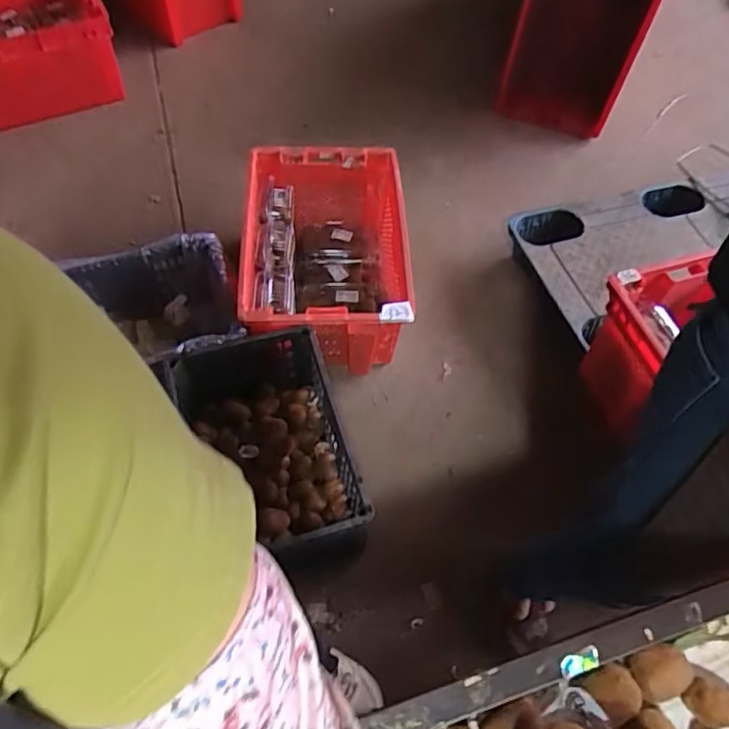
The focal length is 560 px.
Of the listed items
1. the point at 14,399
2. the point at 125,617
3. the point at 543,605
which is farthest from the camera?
the point at 543,605

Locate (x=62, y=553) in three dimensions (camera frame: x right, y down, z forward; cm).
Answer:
(-8.5, 5.3, 15.9)

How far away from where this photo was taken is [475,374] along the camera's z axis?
162.5cm

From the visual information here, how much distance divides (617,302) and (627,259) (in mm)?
581

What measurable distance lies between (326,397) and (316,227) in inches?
30.70

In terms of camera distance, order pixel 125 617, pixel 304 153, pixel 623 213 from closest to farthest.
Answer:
pixel 125 617
pixel 304 153
pixel 623 213

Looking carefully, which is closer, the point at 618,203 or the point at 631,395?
the point at 631,395

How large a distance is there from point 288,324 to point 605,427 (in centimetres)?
78.1

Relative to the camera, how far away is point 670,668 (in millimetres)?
546

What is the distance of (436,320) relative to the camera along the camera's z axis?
178.0 centimetres

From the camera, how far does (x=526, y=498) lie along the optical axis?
4.354 feet

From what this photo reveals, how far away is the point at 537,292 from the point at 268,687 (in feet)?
5.42

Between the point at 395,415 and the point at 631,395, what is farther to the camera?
the point at 395,415

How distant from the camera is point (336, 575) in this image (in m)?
1.35

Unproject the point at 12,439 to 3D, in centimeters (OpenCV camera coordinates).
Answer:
(-9.1, 1.9, 14.6)

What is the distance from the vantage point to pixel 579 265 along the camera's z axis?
67.52 inches

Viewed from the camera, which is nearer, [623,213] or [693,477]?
[693,477]

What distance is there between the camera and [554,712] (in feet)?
1.65

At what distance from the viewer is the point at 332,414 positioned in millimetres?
1287

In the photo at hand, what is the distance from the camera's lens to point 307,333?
1325mm

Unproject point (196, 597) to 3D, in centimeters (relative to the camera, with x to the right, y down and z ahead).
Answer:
(-5.9, 8.1, 19.7)

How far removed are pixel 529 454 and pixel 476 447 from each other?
0.449 feet

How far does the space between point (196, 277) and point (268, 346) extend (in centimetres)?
30.5
